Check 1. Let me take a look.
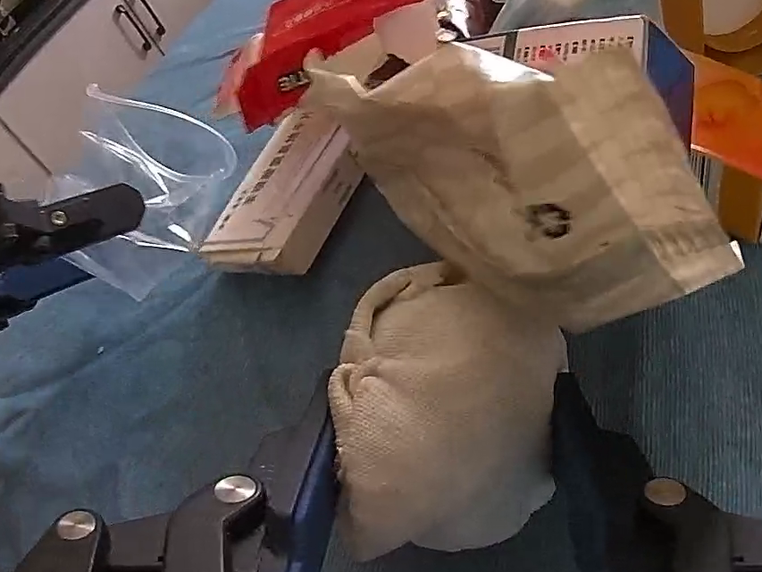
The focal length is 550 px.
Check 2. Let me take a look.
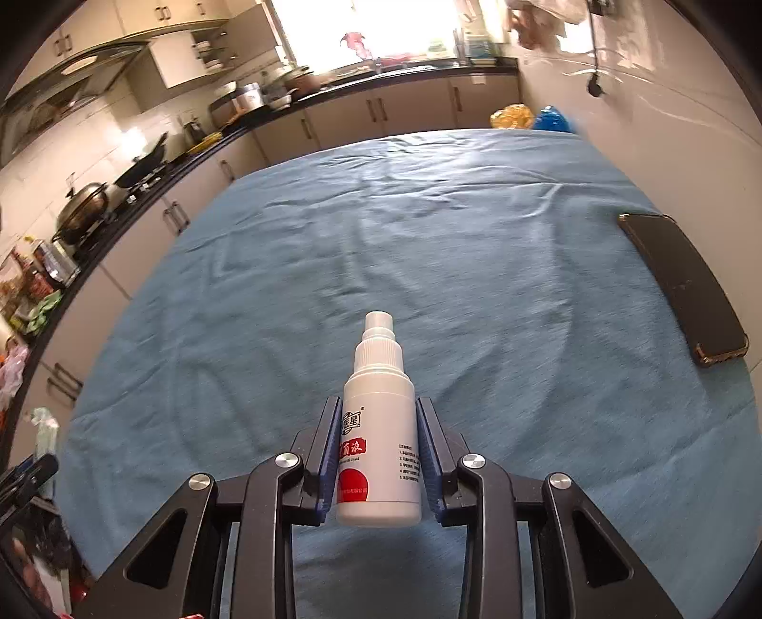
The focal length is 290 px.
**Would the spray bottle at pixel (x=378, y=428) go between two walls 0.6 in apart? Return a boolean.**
False

